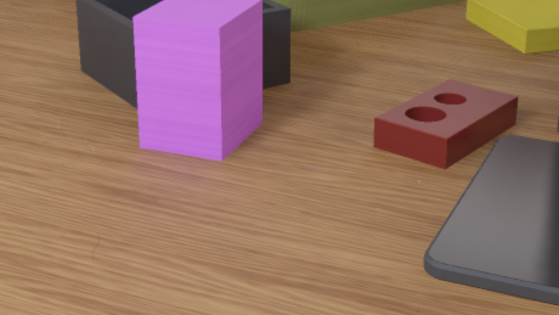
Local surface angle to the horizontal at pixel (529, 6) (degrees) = 0
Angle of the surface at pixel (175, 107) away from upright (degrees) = 0
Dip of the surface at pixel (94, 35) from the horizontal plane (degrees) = 90
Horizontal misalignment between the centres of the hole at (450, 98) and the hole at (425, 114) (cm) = 2.9
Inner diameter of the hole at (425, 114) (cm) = 2.3
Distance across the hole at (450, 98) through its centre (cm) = 1.9
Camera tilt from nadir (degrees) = 66
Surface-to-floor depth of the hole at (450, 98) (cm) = 0.6
